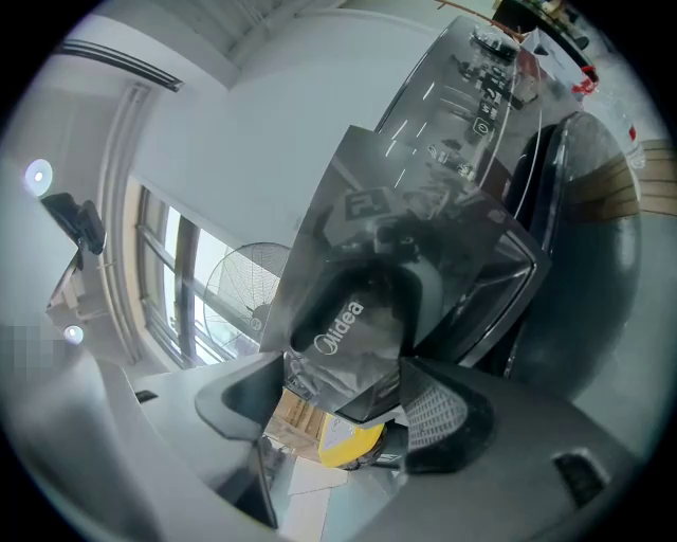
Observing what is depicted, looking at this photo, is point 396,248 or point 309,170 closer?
point 396,248

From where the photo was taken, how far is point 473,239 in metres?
0.07

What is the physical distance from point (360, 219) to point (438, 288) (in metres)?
0.06

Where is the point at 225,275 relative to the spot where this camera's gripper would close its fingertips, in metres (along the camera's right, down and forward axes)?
(-0.633, -0.043, 0.685)

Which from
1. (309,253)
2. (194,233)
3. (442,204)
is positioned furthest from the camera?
(194,233)

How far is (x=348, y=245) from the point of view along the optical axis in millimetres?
82

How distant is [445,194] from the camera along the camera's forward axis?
2.55 inches

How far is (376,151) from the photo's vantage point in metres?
0.07

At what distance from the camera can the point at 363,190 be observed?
0.07 meters

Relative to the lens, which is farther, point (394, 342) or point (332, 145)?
point (332, 145)

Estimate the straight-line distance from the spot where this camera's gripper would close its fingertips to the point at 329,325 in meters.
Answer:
0.02

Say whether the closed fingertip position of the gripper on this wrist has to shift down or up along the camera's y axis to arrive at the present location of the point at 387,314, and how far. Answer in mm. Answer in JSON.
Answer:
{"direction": "up", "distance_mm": 30}

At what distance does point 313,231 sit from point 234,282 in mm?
914

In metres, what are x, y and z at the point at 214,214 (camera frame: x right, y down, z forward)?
(-1.009, -0.481, 1.052)

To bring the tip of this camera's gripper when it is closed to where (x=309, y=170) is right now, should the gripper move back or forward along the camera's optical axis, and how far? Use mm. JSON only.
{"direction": "forward", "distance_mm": 720}

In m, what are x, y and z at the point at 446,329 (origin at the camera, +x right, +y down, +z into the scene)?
(0.065, 0.034, 0.083)

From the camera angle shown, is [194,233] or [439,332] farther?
[194,233]

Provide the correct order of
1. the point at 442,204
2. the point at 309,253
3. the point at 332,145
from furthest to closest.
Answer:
the point at 332,145
the point at 309,253
the point at 442,204

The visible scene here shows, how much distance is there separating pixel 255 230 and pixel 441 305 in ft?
3.81

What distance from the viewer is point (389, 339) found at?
9.0 cm

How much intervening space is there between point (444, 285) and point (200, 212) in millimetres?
1710

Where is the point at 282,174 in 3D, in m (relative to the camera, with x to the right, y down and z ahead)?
(-0.348, -0.617, 0.864)

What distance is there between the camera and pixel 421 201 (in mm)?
69

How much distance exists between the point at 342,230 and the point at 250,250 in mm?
818

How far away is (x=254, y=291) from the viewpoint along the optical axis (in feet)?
2.60

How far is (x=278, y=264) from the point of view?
757 mm

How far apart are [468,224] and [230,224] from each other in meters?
1.36
